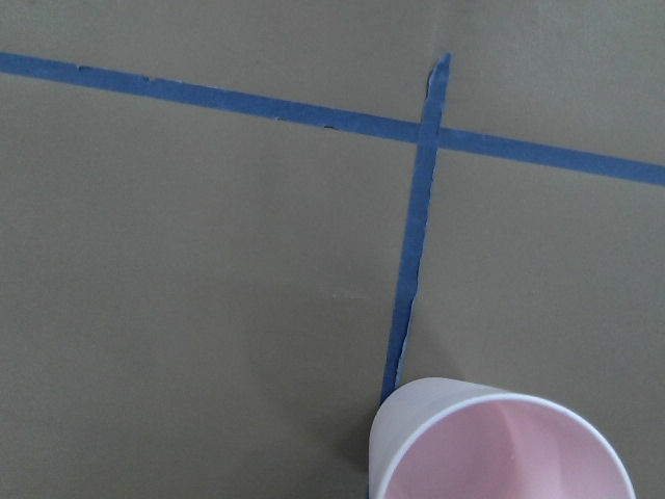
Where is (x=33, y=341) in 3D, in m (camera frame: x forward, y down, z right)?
(0.213, 0.039, -0.132)

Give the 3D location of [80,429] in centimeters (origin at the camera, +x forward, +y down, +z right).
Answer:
(21.1, 7.8, -11.0)

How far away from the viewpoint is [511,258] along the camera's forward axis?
0.226m

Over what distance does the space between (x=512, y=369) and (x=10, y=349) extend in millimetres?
225

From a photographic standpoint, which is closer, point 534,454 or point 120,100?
point 534,454

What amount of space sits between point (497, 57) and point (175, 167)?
16.3 cm

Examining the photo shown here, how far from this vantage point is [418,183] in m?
0.227

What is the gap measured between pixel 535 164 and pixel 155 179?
0.178 metres

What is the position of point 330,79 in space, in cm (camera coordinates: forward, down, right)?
(22.9, -8.2, -0.1)

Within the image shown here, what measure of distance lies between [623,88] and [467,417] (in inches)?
6.93

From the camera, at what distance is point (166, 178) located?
22.2cm

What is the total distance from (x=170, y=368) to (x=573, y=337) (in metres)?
0.184

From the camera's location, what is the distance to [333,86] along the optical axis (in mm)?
229

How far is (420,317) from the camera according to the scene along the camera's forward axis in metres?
0.222

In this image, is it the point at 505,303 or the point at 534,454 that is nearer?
the point at 534,454

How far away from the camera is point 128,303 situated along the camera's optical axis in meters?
0.216

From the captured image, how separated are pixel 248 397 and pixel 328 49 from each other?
0.166 metres

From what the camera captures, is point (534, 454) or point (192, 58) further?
point (192, 58)

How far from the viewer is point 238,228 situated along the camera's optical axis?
22.1cm

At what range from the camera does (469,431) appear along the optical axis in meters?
0.216

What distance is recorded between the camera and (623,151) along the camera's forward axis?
0.233m
